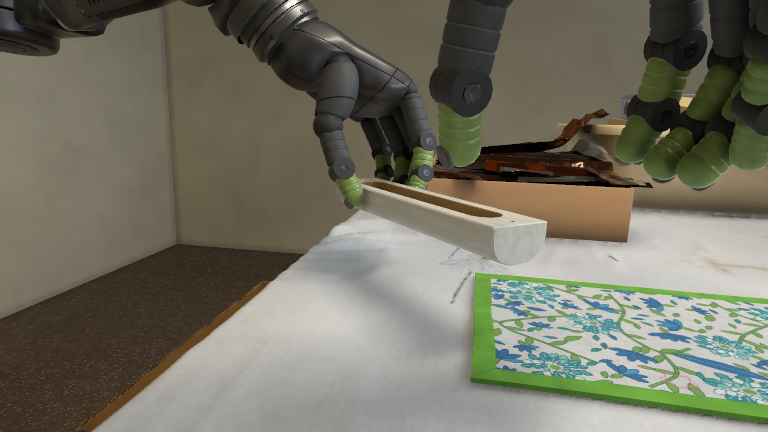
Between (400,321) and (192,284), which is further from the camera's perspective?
(192,284)

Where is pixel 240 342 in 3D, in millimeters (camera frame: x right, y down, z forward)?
(-80, 70, 264)

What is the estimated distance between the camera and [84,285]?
2.408 metres

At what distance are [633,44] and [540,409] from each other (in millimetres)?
2814

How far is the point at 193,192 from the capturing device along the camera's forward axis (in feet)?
10.243

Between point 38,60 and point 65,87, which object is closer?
point 38,60

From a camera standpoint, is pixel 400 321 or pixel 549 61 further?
pixel 549 61

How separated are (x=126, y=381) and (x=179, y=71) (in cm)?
206.8

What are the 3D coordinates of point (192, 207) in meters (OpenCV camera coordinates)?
(-1.266, -0.056, 3.144)

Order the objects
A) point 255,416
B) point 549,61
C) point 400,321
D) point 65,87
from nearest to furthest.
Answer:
point 255,416, point 400,321, point 65,87, point 549,61

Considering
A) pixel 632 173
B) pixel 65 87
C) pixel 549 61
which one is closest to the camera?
pixel 632 173

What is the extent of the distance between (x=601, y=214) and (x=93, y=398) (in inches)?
62.41

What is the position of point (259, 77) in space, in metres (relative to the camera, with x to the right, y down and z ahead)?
(-0.759, -0.844, 2.899)

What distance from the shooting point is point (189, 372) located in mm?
234

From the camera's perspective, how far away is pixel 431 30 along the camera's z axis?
8.796ft

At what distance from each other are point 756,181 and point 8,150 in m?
2.487

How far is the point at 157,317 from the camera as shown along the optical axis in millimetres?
2061

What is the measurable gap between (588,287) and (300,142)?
2706mm

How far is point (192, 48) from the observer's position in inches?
115.52

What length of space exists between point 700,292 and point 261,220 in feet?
9.521

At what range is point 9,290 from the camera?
80.00 inches

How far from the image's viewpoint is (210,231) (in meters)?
3.156

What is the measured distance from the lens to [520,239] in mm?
248
